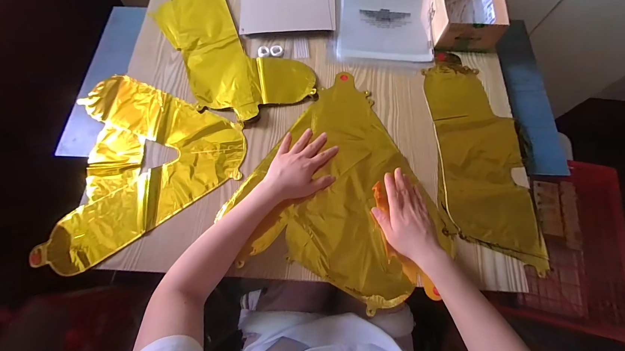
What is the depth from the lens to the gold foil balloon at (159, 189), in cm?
49.4
